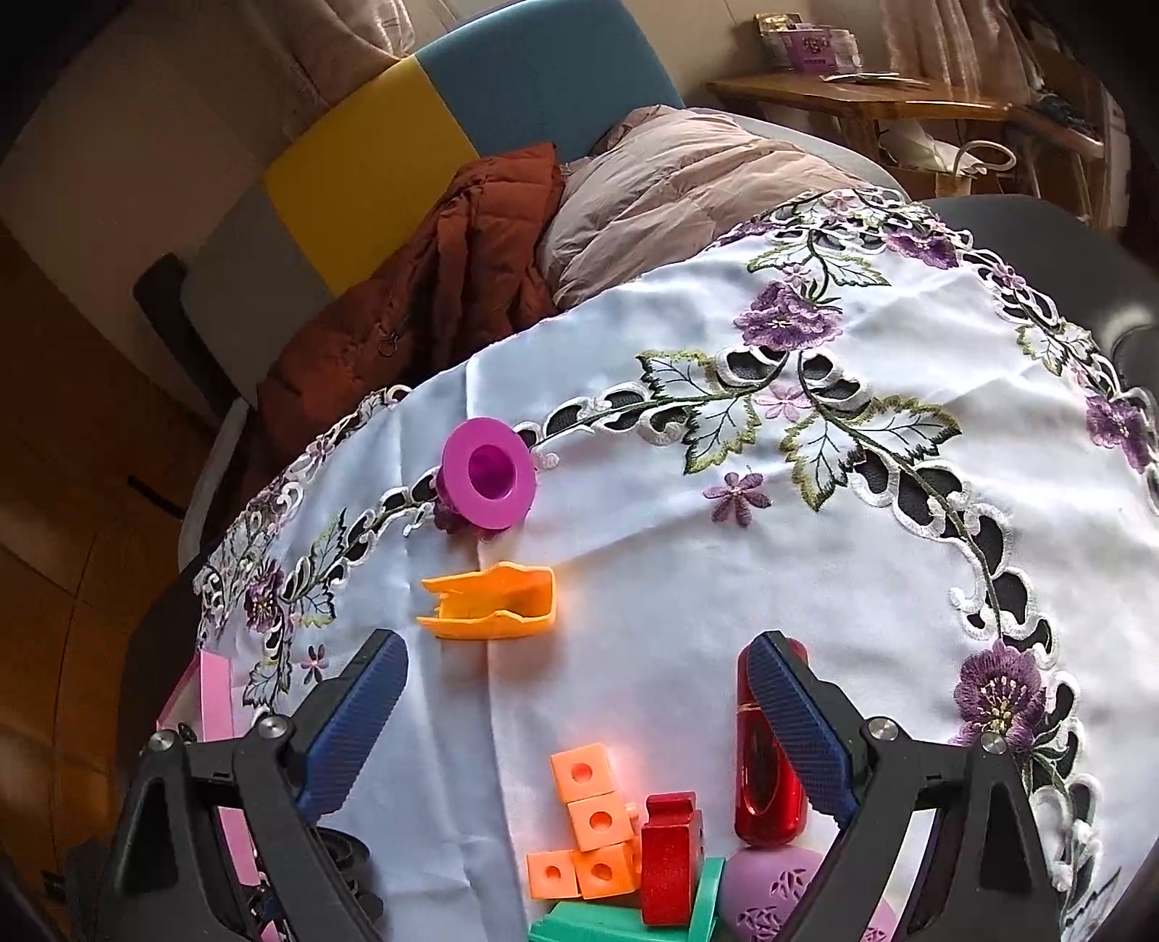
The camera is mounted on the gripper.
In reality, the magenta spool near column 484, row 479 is 5.5 centimetres wide.
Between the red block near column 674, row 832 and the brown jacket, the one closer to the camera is the red block.
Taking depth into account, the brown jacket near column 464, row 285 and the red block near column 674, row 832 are 55.2 centimetres apart.
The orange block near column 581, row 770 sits 14.1 centimetres from the camera.
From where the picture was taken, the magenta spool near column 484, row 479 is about 22.8 centimetres away.
